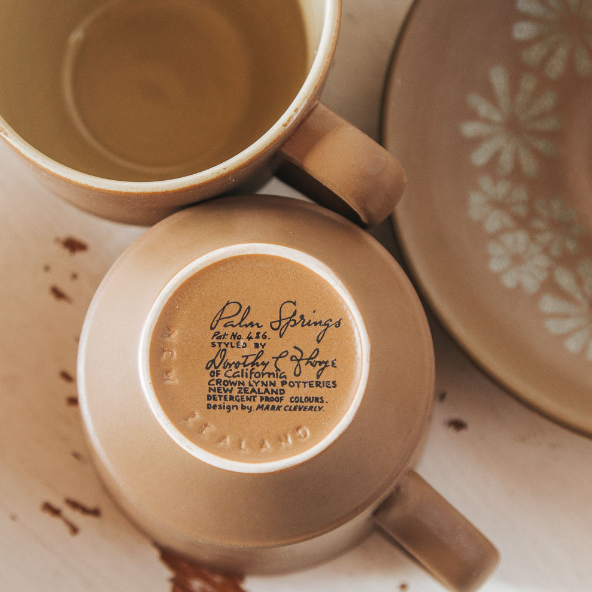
The mug handle seen at <341, 168> is approximately 1.8 centimetres in width.
The distance from the camera to the mug handle seen at <341, 168> comes out to 21.2 centimetres.
Straight-line distance, the ceramic mug seen at <267, 394> to the unglazed mug base seen at <254, 357>: 0.9 centimetres.
